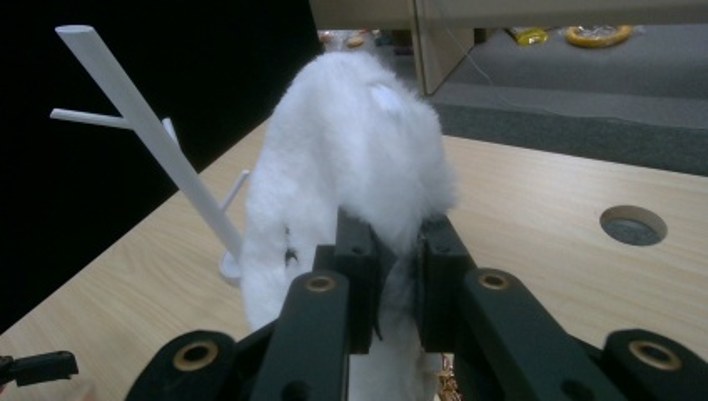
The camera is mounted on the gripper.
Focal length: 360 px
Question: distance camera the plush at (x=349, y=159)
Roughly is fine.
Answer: 4 inches

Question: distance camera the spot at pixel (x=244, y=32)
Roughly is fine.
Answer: 46 inches

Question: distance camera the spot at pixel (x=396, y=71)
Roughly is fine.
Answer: 85 inches

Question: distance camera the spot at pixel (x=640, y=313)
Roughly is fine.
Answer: 11 inches

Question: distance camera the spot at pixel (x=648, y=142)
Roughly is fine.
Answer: 51 inches

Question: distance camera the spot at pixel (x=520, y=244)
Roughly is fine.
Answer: 14 inches

